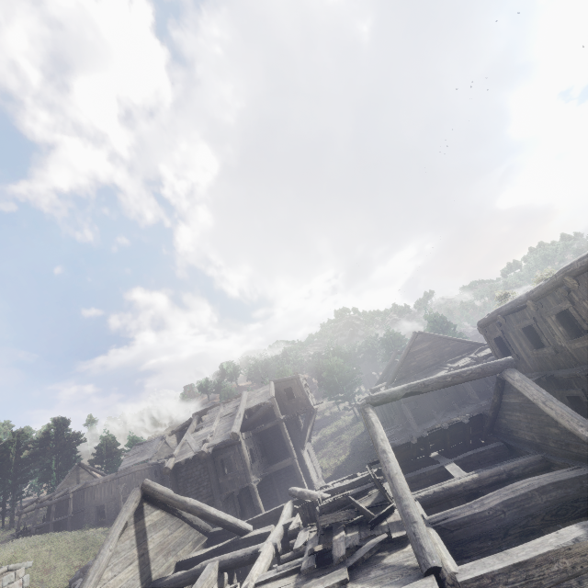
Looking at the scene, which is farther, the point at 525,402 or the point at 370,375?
the point at 370,375

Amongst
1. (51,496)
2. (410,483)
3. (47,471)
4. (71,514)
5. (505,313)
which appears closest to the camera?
(410,483)

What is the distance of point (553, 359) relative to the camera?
11.0 metres

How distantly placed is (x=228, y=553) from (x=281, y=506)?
397cm

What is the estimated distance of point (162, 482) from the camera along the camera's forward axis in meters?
42.0

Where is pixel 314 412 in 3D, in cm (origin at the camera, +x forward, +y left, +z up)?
(2723, -191, -1094)

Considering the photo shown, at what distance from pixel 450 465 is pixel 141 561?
11.4m

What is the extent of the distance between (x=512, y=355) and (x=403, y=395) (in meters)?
6.59

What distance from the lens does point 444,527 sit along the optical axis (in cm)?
713

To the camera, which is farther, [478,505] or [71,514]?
[71,514]

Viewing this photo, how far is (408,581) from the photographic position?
226 inches

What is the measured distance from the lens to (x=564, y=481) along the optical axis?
273 inches

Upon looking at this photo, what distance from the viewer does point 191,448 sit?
19.8 metres

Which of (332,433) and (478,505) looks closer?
(478,505)

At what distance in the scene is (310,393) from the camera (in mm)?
27078

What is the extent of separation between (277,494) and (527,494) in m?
19.4

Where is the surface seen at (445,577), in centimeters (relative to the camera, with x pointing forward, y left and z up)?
(535, -275, -516)

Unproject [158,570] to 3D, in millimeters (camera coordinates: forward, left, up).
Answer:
(10734, 4948, -10080)

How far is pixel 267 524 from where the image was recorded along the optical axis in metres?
13.6

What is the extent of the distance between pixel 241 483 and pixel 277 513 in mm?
5857

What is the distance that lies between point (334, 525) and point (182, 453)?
1463 cm

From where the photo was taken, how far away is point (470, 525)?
702 cm

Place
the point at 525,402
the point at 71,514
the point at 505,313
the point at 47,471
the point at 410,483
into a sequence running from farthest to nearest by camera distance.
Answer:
the point at 47,471 > the point at 71,514 > the point at 505,313 > the point at 410,483 > the point at 525,402
